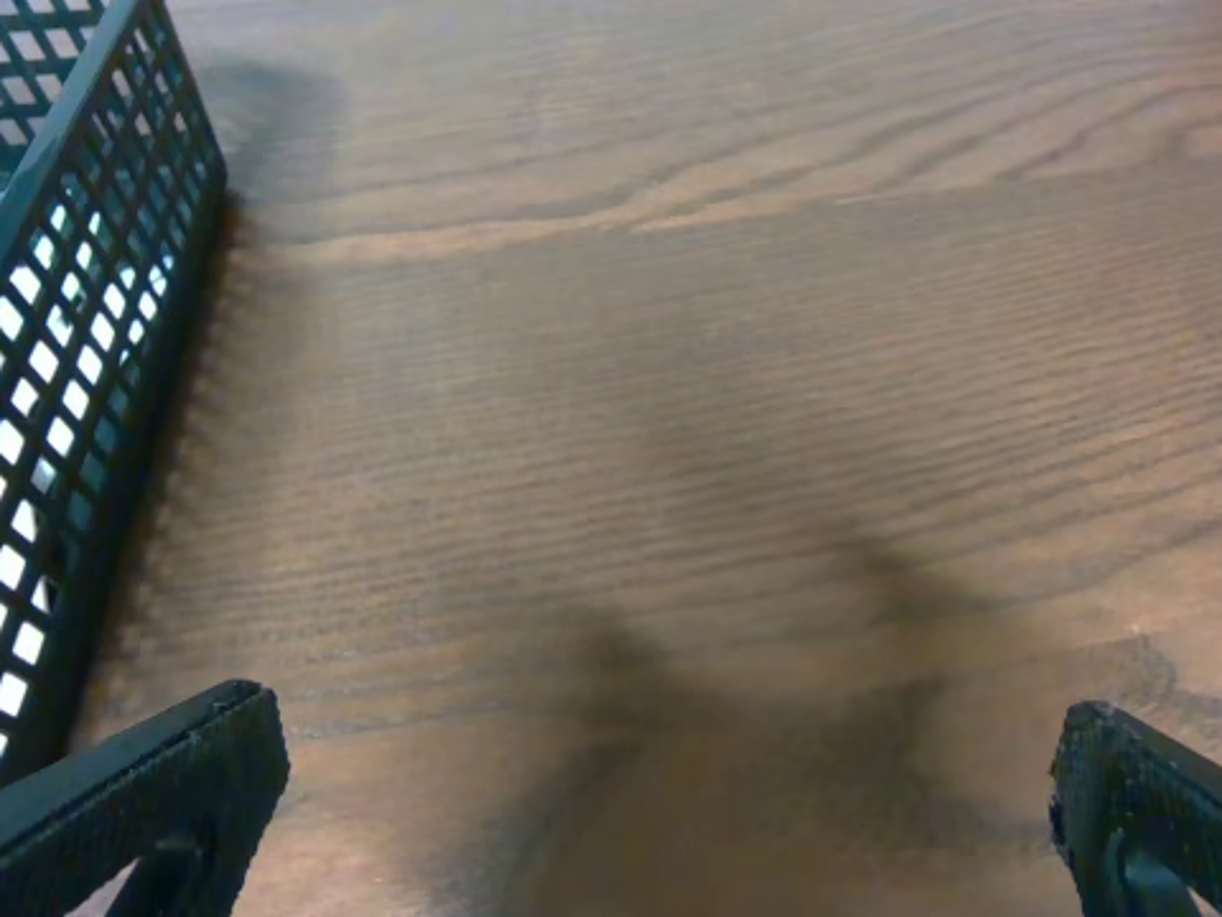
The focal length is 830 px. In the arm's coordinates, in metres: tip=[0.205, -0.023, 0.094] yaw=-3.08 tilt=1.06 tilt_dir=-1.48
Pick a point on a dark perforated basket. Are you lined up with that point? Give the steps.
Dark perforated basket: pixel (39, 161)
Where the gripper would land if lowered vertically: (688, 901)
Offset right in the picture ≈ -0.159 m
Offset up in the picture ≈ 0.152 m
Picture right, in the arm's axes = (cos(yaw), sin(yaw)) = (cos(-3.08), sin(-3.08)) = (-0.998, -0.062)
Picture up, in the arm's axes = (-sin(yaw), cos(yaw)) = (0.062, -0.998)
Move = offset right * picture right + offset up * picture up = -0.159 * (-0.998, -0.062) + 0.152 * (0.062, -0.998) = (0.168, -0.142) m
Target = tip + move = (0.205, -0.023) + (0.168, -0.142) = (0.373, -0.165) m
Length of the move = sqrt(0.168^2 + (-0.142)^2) = 0.220 m
Lined up (within 0.02 m)? 0.220 >= 0.02, so no
